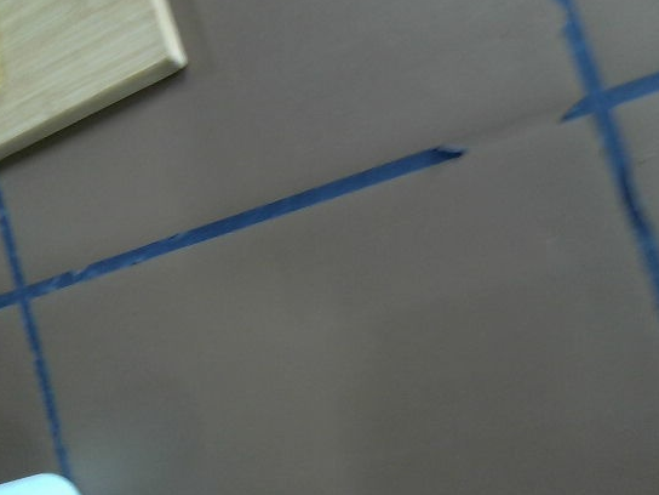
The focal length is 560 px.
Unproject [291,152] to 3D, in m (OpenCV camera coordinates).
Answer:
(-0.023, -0.059, 0.347)

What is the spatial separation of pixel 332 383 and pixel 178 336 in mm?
107

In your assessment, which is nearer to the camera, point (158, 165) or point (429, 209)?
point (429, 209)

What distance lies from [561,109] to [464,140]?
53mm

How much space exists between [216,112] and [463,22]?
0.523ft

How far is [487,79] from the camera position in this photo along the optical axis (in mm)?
315

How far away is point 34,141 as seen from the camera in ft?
1.297

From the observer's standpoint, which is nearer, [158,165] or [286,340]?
[286,340]

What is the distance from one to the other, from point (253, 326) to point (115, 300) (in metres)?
0.102

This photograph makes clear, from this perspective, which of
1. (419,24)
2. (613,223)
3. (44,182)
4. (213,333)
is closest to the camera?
(613,223)

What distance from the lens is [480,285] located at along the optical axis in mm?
314

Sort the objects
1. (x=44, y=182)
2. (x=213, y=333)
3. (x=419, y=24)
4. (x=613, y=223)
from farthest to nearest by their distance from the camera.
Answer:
(x=44, y=182) > (x=213, y=333) > (x=419, y=24) > (x=613, y=223)

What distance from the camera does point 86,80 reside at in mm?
371

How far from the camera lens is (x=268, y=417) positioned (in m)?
0.347

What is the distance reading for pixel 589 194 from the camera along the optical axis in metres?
0.299

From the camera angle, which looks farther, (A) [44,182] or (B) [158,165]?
(A) [44,182]

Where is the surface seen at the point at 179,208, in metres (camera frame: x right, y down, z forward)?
(-0.098, -0.026, 0.368)

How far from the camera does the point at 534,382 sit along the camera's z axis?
30.4 cm

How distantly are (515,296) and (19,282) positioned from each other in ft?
1.110

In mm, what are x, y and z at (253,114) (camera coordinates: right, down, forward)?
(-48, -83, 355)

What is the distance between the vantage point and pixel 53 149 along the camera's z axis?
397 millimetres

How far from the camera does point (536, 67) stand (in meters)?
0.308

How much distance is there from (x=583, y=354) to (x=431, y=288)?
0.088 metres
